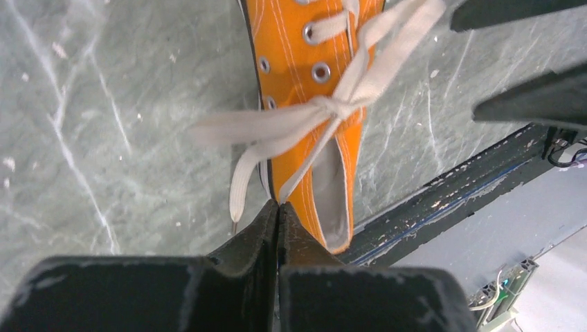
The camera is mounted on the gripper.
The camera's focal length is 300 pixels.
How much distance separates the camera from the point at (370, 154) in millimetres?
266
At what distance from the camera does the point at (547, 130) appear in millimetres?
378
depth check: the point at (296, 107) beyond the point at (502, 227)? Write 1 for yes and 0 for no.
0
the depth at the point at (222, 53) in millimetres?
167
